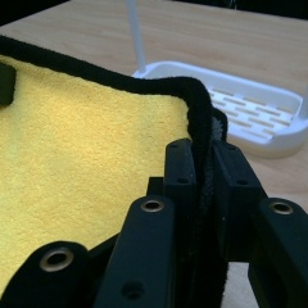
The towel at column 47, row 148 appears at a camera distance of 5.6 inches.
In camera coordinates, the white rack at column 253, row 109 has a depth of 9.5 inches.
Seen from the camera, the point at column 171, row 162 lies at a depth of 3.4 inches.
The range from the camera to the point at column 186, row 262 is 3.2 inches.
